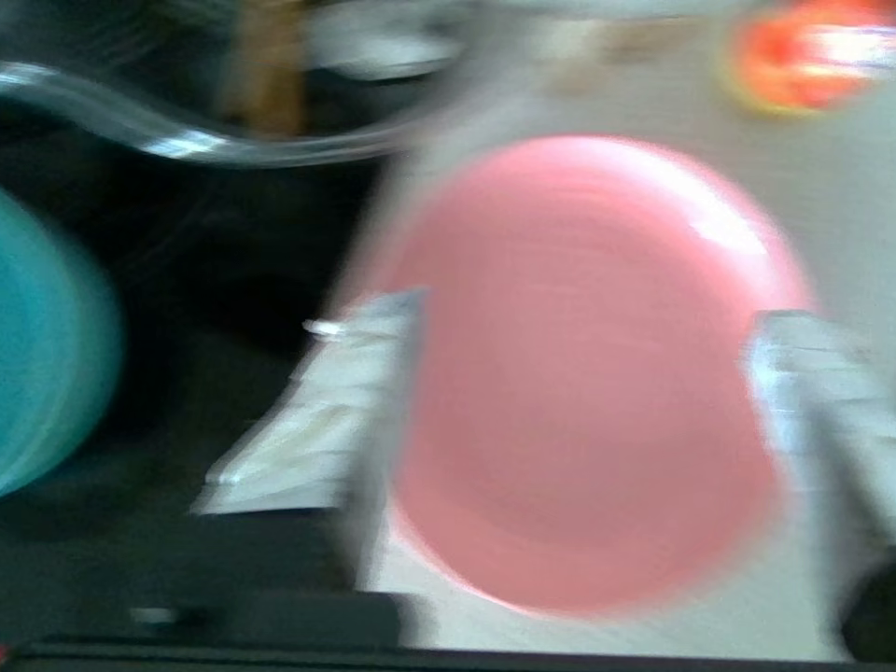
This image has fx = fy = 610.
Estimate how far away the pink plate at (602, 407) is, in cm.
24.1
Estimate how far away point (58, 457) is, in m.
0.207
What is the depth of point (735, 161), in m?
0.282
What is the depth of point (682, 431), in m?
0.268
